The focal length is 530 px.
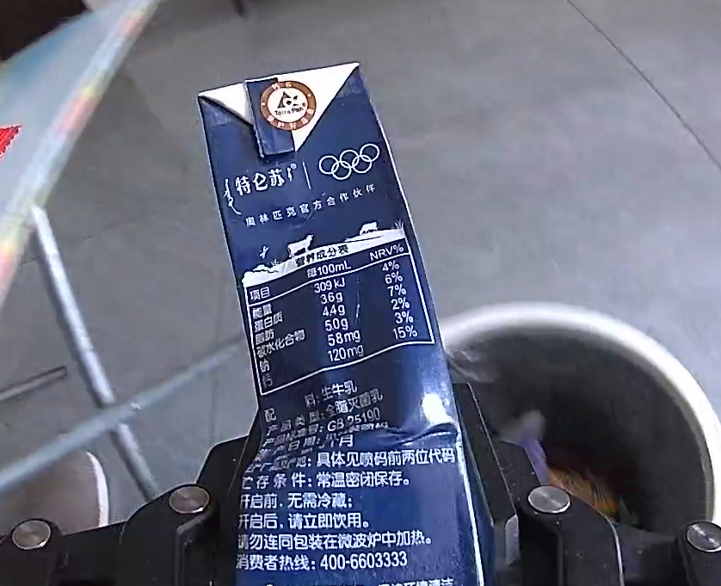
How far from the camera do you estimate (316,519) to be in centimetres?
7.0

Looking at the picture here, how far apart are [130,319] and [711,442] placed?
0.80m

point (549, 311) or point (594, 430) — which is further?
point (594, 430)

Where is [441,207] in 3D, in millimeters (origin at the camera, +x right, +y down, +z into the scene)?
(117, -122, 754)

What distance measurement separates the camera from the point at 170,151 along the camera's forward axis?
3.542 feet

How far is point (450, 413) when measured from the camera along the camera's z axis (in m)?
0.09

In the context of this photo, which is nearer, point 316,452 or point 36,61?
point 316,452

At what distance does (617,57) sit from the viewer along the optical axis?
85.7 cm

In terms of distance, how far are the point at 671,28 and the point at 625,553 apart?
1.16 metres

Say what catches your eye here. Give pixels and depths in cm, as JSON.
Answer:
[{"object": "bin", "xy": [691, 391], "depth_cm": 27.8}, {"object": "blue carton", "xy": [347, 365], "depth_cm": 8.8}]

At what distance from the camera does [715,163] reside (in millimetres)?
652

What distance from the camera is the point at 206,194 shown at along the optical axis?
0.94m

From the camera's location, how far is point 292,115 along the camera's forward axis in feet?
0.34

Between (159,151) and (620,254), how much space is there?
949 mm

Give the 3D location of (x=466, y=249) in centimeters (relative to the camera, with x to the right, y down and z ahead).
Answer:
(14.1, -5.7, 69.6)

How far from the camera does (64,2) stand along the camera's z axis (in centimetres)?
203.7

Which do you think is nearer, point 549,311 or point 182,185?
point 549,311

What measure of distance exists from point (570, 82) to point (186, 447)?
0.86m
